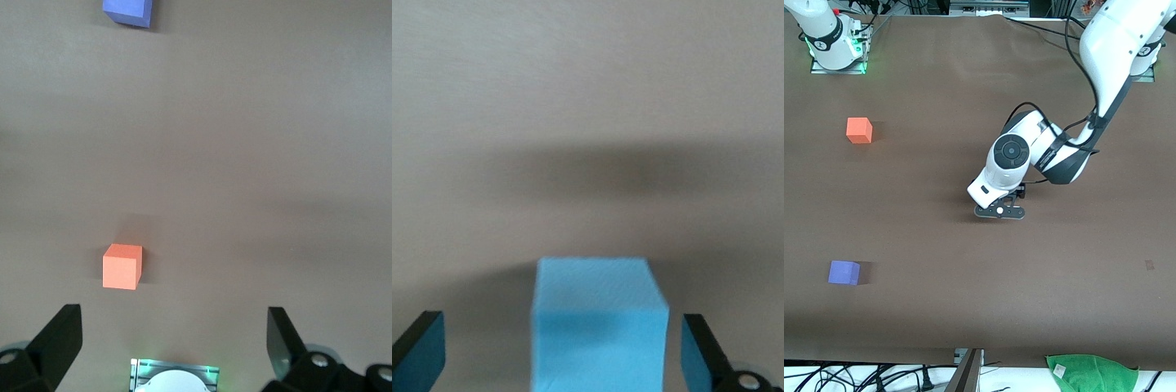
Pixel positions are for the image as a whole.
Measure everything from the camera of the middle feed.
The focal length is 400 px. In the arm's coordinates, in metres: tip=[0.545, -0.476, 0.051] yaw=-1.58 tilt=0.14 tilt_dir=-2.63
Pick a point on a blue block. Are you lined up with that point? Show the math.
Blue block: at (596, 332)
Going straight down, the gripper lands at: (564, 321)
Error right in the image ≈ 0.013 m
Error up in the image ≈ -0.003 m
Image right, in the arm's axes = (cos(yaw), sin(yaw)) = (cos(-1.58), sin(-1.58)) = (-0.009, -1.000)
Image up, in the arm's axes = (-sin(yaw), cos(yaw)) = (1.000, -0.009)
Move = error right × image right + error up × image up = 0.013 × (-0.009, -1.000) + (-0.003) × (1.000, -0.009) = (-0.003, -0.013) m
New position = tip + move = (0.545, -0.476) + (-0.003, -0.013) = (0.542, -0.489) m
Distance to move = √((-0.003)² + (-0.013)²) = 0.013 m
Lined up (within 0.02 m)? 0.013 < 0.02, so yes
